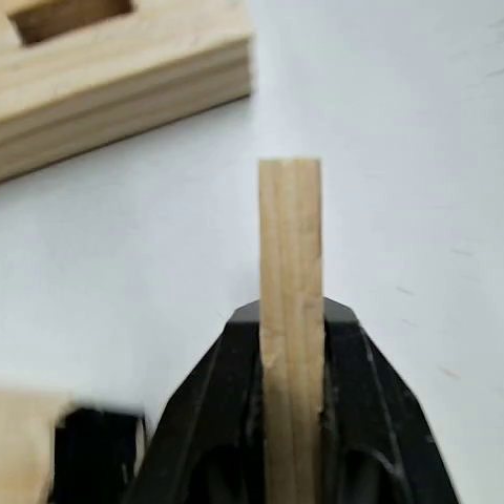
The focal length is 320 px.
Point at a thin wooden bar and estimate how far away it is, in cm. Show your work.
Location: (291, 231)
Endpoints: (259, 331), (323, 331)
Size in pixels = 323 − 259 = 64 px
Physical size ≈ 1.3 cm
Distance from the camera = focal length × physical size ÷ size in pixels = 320 × 1.3 ÷ 64 = 6.5 cm
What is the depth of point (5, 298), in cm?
12.2
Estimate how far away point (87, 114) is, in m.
0.113
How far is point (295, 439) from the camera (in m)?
0.067
